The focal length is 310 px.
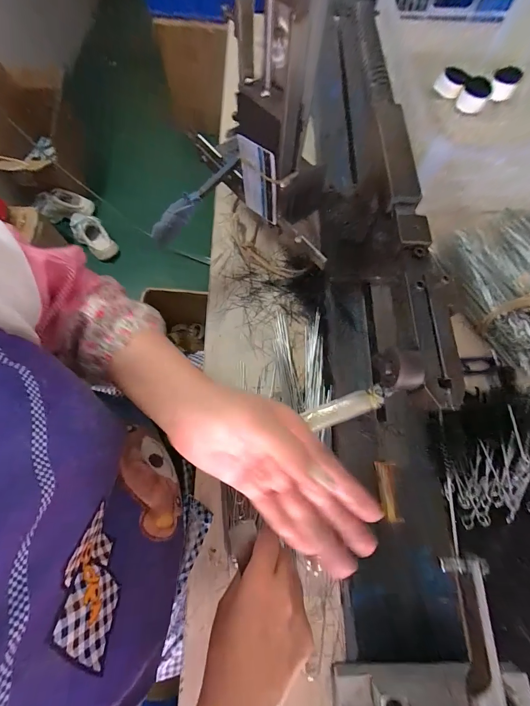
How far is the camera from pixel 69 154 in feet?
3.810

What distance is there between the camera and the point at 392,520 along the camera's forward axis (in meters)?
0.283

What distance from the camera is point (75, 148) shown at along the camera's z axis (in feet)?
3.780

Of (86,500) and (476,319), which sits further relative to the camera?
(476,319)

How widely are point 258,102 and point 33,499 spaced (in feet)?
1.110

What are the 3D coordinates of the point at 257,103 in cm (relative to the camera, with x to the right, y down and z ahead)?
(-0.7, -22.3, 27.8)

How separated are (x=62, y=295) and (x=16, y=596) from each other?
0.215 m

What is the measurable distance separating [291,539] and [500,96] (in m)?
0.732

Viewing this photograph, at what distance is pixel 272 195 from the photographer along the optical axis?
0.346 m

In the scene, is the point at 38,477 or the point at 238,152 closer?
the point at 38,477

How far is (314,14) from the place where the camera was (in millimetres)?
217

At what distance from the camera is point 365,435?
0.339 m

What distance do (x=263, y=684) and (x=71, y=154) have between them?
153.2 cm

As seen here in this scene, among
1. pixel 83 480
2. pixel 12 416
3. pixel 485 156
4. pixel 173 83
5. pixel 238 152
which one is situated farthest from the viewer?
pixel 173 83

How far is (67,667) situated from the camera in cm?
15.7

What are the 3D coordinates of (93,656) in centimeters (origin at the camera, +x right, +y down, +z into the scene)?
(-9.5, 16.8, 17.2)

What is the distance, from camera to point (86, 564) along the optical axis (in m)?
0.191

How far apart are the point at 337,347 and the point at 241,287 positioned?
15.8cm

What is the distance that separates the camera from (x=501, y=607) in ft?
1.262

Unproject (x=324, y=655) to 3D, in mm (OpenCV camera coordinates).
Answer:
(59, 299, 308)

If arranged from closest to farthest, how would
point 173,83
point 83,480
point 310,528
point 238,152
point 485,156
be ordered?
point 83,480, point 310,528, point 238,152, point 485,156, point 173,83

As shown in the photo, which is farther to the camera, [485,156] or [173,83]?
[173,83]

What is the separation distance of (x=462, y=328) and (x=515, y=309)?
6.5 centimetres
